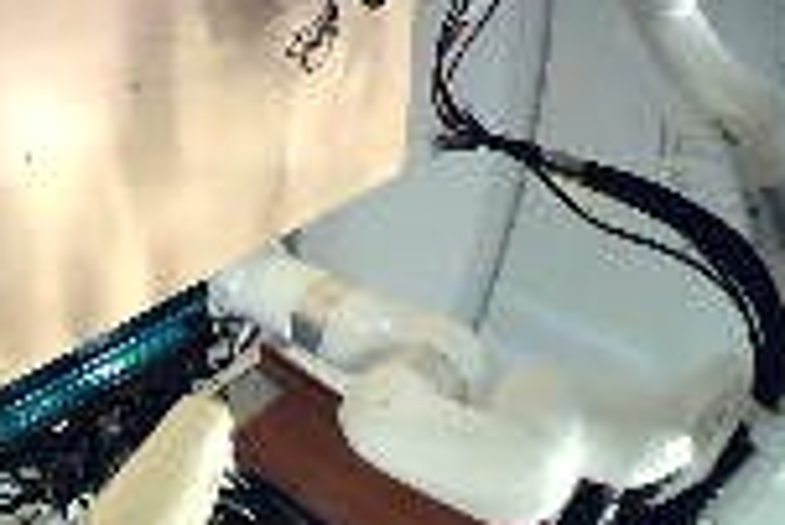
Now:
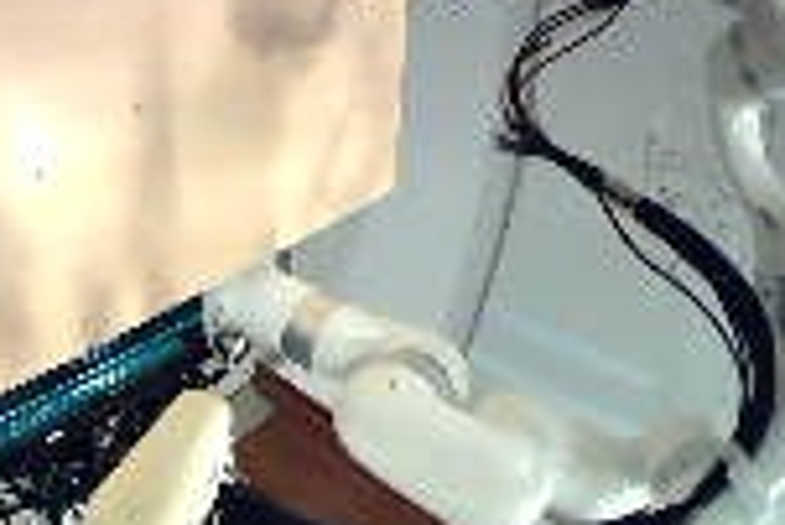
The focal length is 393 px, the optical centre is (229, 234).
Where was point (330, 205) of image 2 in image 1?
[332, 191]
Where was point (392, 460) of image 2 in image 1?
[397, 455]
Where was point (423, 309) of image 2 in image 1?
[428, 294]
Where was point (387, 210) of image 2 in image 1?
[392, 194]
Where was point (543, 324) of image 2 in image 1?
[549, 310]
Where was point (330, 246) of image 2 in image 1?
[334, 231]
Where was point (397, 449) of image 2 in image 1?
[402, 445]
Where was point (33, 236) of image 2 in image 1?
[31, 227]
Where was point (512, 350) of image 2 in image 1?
[524, 327]
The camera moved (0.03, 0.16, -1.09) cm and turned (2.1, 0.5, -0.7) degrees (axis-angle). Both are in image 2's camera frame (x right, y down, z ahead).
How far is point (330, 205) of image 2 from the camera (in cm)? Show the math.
In image 1: (332, 191)
Lens distortion: small
With the camera's turn undone = (332, 191) rotated by (-2.1, -0.5, 0.7) degrees = (328, 207)
Shift in x = 328 - 330 = -2 px, too small to triangulate
Estimated depth: about 57.9 cm
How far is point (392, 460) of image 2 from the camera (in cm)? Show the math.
In image 1: (397, 455)
Lens distortion: too large to triangulate
Estimated depth: about 28.2 cm
